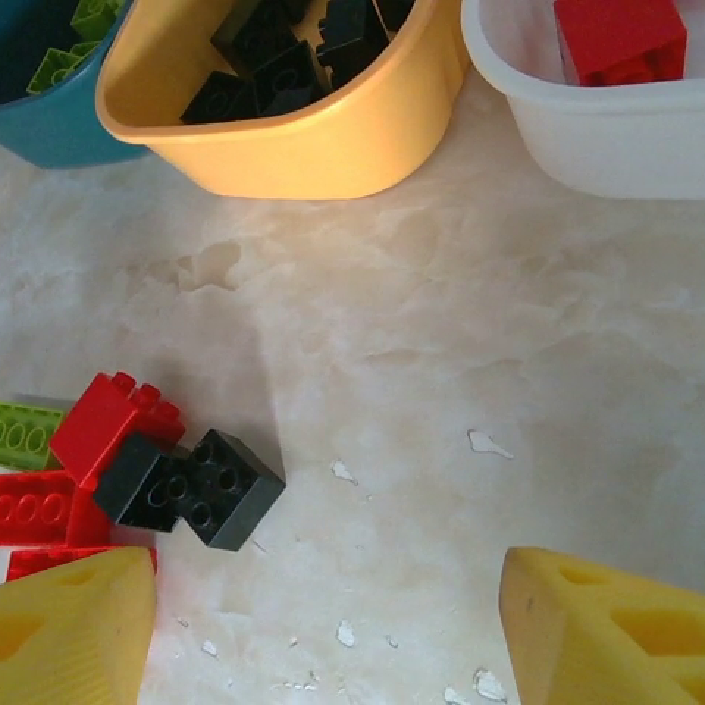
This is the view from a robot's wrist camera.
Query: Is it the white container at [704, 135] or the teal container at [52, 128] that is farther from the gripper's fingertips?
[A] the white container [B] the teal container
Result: B
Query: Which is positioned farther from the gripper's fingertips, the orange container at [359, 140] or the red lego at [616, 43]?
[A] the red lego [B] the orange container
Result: A
